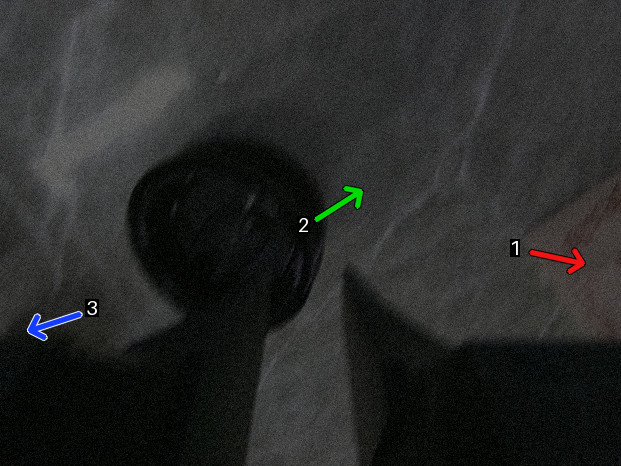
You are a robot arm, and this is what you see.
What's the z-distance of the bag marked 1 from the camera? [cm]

approx. 19.7 centimetres

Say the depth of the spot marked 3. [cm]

approx. 23.6 centimetres

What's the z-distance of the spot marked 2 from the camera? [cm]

approx. 21.5 centimetres

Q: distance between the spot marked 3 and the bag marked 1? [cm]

approx. 32.4 centimetres

